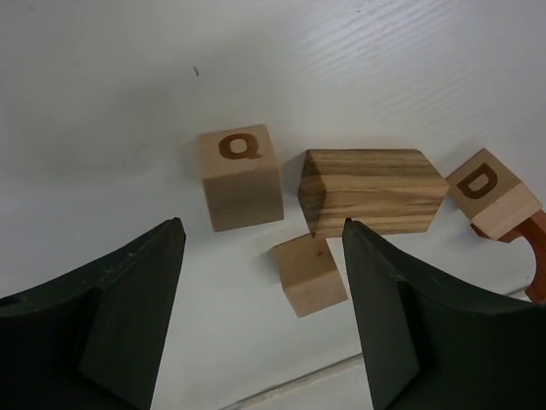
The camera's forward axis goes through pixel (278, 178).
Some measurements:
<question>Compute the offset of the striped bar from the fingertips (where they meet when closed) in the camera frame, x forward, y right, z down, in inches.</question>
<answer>[0.6, 1.9, -0.5]</answer>
